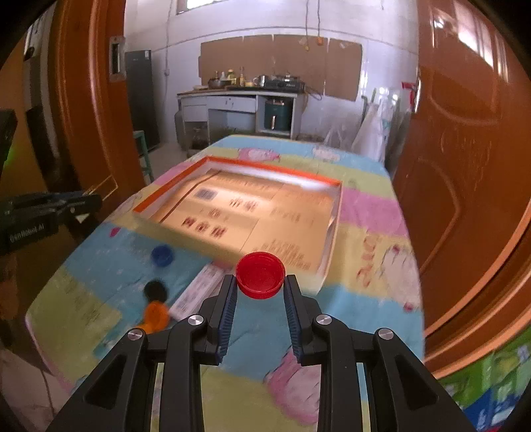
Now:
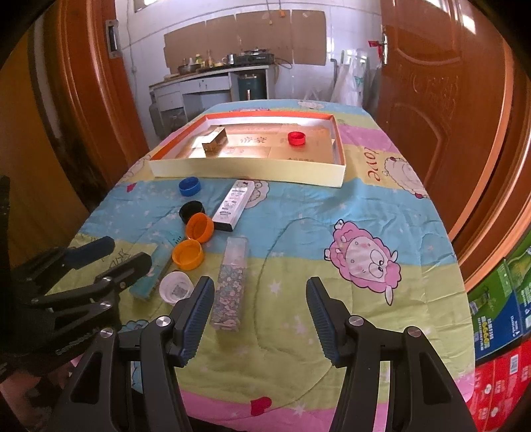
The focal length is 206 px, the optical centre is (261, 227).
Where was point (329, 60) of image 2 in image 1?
[360, 96]
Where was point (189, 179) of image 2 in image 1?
[163, 247]
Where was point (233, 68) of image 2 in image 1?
[262, 92]
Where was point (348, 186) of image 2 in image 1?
[325, 295]
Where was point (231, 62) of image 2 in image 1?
[261, 84]
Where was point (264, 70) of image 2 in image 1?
[292, 99]
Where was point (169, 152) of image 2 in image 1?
[156, 201]
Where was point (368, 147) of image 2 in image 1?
[372, 228]
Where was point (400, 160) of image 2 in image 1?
[403, 250]
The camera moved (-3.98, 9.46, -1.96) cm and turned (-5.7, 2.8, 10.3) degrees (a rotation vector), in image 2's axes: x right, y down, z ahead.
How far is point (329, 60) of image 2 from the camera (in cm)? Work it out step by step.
Same point in image 1: (360, 96)
Lens distortion: too large to triangulate
Estimated depth ≈ 146.1 cm
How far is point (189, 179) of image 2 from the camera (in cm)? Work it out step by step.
Same point in image 1: (163, 247)
Lens distortion: too large to triangulate
Estimated depth ≈ 27.3 cm
